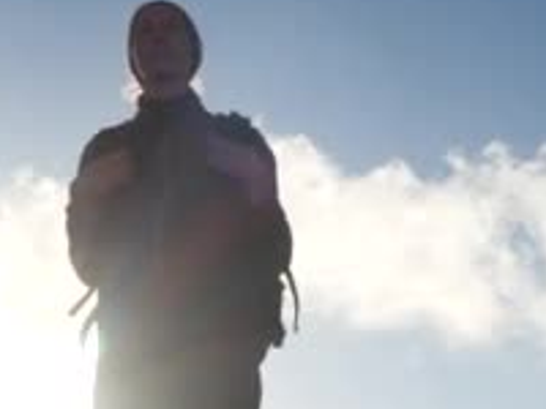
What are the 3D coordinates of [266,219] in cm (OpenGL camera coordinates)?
(-2, -5, -415)

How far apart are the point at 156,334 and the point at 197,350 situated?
13 centimetres

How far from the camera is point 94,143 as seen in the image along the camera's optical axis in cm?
426

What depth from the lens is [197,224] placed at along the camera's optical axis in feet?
13.5

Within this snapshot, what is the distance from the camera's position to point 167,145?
416 centimetres

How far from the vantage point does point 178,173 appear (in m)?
4.14

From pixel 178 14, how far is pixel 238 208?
697 millimetres

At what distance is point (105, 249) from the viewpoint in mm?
4188

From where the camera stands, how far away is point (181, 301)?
4034 millimetres

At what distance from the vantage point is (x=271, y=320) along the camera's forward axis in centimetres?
414

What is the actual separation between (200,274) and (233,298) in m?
0.13

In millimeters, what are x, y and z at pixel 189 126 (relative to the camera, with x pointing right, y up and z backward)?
(-254, 236, -4178)

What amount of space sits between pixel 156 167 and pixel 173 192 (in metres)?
0.09

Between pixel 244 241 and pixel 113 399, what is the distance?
617mm

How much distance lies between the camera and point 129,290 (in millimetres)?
4100

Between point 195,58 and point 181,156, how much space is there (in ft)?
1.40

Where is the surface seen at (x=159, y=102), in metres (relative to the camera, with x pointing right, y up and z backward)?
(-0.36, 0.32, -4.32)

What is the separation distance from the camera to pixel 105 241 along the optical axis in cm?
419
